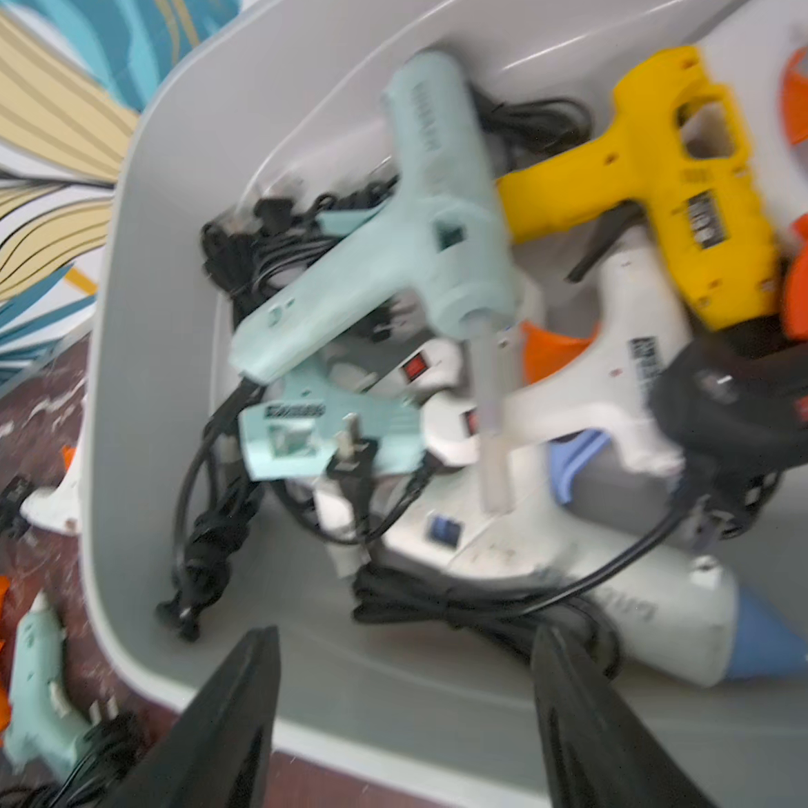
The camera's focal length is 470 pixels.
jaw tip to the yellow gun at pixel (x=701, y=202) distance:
7.2in
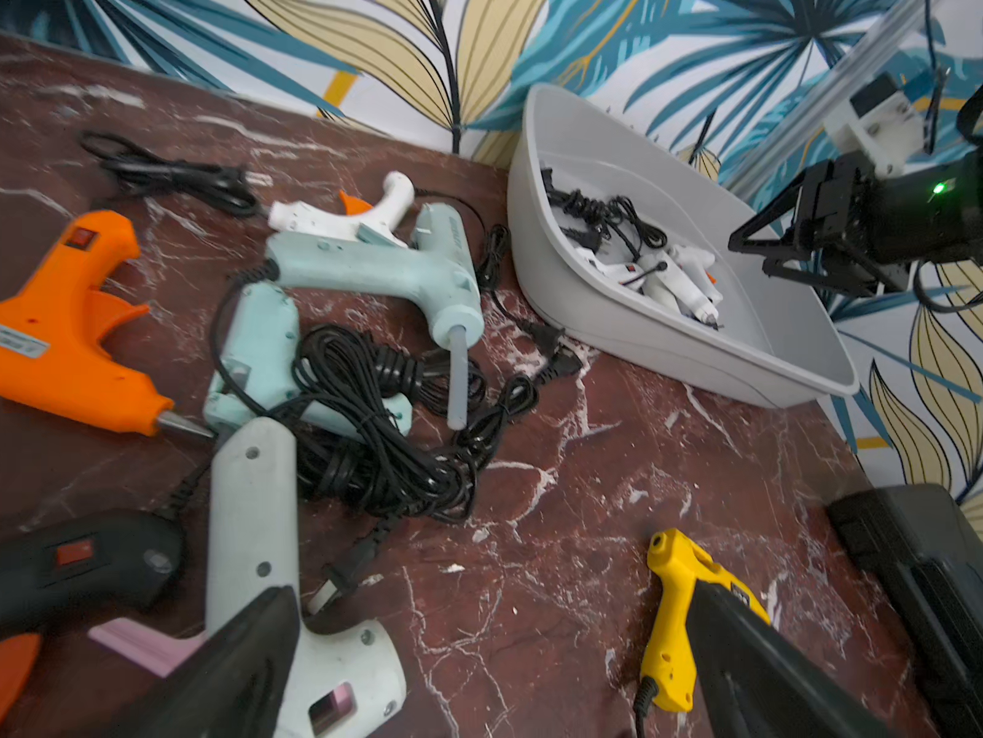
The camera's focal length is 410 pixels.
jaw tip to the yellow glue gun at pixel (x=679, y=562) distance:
10.6in
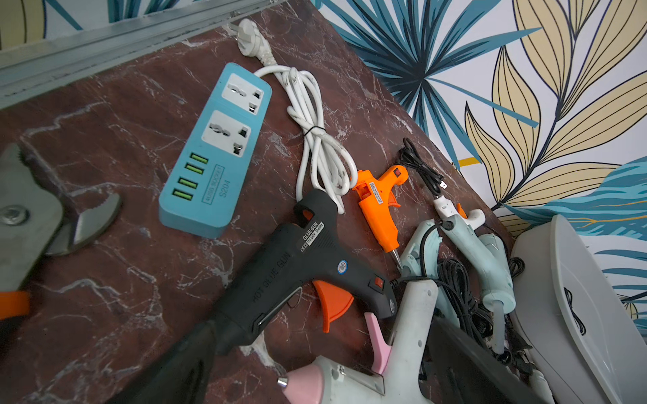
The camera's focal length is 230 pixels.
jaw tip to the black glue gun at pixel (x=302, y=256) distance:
3.8in
